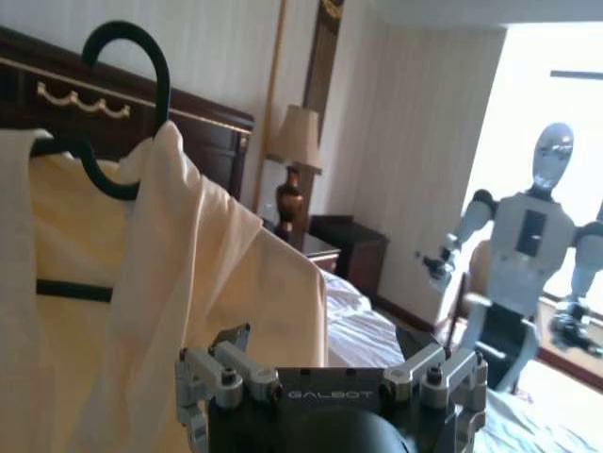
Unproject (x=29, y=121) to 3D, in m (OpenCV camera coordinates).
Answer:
(-1.129, -0.344, 1.244)

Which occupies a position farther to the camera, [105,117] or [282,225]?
[282,225]

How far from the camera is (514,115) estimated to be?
348.1cm

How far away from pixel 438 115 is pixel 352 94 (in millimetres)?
882

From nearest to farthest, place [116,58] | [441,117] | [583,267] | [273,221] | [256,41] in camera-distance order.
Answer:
[583,267], [116,58], [256,41], [273,221], [441,117]

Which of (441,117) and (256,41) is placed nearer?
(256,41)

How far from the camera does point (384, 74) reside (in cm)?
336.9

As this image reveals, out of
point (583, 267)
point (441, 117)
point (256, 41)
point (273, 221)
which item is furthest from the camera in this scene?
point (441, 117)

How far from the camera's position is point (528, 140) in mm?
3356

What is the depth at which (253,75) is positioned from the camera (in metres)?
2.13

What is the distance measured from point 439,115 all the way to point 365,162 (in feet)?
2.79

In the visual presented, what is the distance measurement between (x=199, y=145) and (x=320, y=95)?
1246mm

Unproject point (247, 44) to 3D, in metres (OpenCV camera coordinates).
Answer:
(-0.387, -0.945, 2.040)

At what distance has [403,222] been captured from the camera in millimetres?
3284

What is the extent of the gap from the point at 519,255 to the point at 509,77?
2542 millimetres

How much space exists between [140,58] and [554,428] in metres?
2.15

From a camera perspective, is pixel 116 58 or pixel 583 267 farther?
pixel 116 58

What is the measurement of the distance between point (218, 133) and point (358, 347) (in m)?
1.36

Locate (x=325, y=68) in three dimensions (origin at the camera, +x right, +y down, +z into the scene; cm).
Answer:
(17.8, -107.6, 266.3)

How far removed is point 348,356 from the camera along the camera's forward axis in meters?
1.12

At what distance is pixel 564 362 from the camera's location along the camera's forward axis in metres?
3.23

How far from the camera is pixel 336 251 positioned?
243.3 cm

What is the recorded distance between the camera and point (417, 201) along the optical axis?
3203 millimetres
